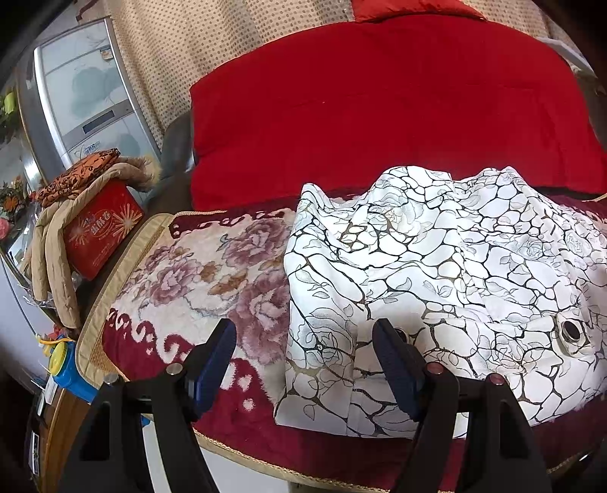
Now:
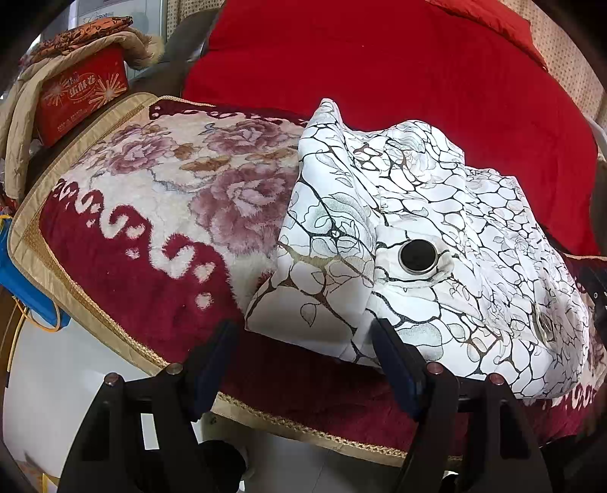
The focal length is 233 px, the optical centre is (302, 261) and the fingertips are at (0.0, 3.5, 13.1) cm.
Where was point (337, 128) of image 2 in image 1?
[315, 226]
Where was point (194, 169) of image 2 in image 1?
[219, 292]
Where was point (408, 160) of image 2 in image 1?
[392, 222]
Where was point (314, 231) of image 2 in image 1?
[306, 346]
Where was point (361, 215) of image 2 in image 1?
[339, 323]
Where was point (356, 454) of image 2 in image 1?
out of view
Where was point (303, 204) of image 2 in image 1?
[295, 323]
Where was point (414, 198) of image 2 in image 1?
[403, 264]
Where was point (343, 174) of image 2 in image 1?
[319, 286]
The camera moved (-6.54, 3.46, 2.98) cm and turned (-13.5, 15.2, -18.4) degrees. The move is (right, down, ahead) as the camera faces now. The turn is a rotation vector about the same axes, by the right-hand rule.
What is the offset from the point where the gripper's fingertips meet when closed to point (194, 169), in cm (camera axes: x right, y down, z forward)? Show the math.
Match in image 1: (219, 292)
Lens distortion: too large to triangulate
Estimated depth ≈ 26.0 cm
Right of the camera ≈ -13.9 cm
Down from the camera ≈ -11.8 cm
Offset = (right, down, depth) − fingertips = (-13.9, -11.8, 26.0) − (0.0, 3.5, 13.1) = (-13.9, -15.3, 12.9) cm
Between the fingers? no
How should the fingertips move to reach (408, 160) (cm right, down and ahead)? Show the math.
Match in image 1: (392, 222)
Lens distortion: too large to triangulate
Estimated depth ≈ 23.1 cm
Right of the camera ≈ 12.1 cm
Down from the camera ≈ -11.6 cm
Offset = (right, down, depth) − fingertips = (12.1, -11.6, 23.1) − (0.0, 3.5, 13.1) = (12.1, -15.1, 10.0) cm
Between the fingers? no
